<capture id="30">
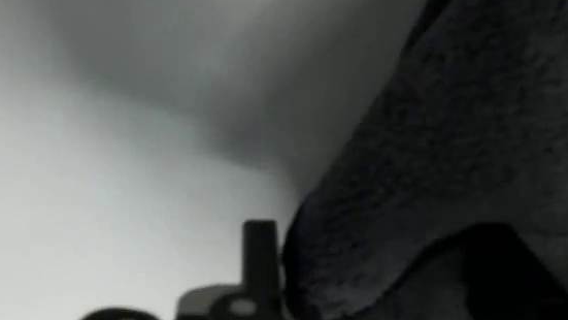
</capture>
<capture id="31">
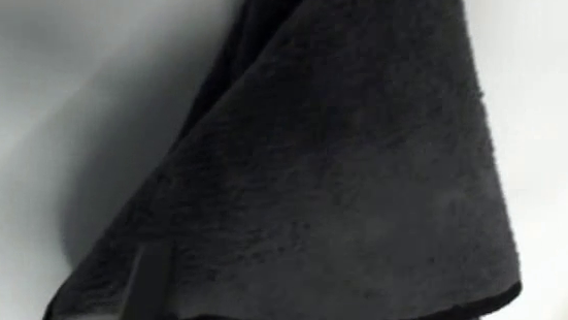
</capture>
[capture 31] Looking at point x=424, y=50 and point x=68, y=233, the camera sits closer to point x=424, y=50.
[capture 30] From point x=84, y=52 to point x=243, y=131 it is 4.8 centimeters.
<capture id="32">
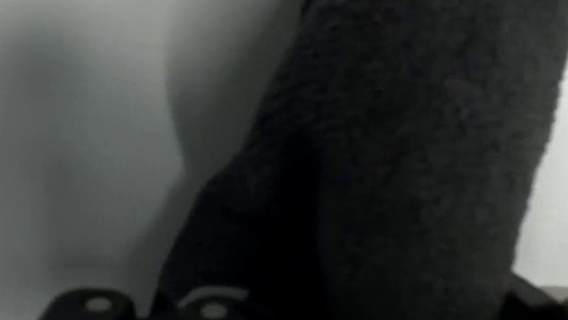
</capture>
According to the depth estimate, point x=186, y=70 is 16.6 centimeters from the camera.
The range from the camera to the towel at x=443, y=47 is 12.8 centimeters.
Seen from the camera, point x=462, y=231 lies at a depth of 13.2 centimeters.
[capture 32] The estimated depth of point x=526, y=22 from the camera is 12.9 centimeters.
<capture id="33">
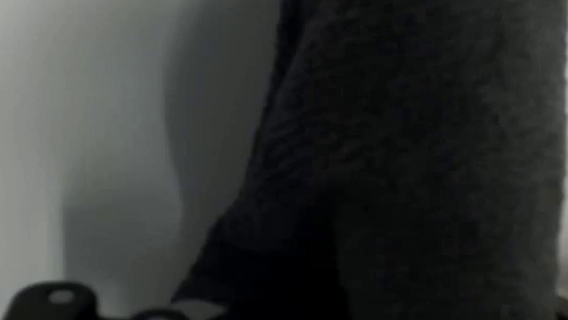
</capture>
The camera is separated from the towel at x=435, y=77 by 12.8 centimeters.
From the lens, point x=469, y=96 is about 12.8 centimeters away.
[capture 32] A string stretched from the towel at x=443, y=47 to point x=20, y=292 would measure 10.7 centimeters.
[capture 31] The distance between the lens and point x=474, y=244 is 21.5 centimeters.
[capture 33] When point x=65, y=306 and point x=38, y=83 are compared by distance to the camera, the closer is point x=65, y=306.
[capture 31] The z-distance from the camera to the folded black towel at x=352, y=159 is 21.2 centimeters.
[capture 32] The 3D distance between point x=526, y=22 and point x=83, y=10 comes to 9.1 centimeters.
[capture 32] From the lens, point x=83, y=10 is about 16.3 centimeters away.
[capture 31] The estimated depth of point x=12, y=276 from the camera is 24.1 centimeters.
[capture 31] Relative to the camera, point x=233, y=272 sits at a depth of 21.2 centimeters.
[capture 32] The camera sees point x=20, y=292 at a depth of 16.8 centimeters.
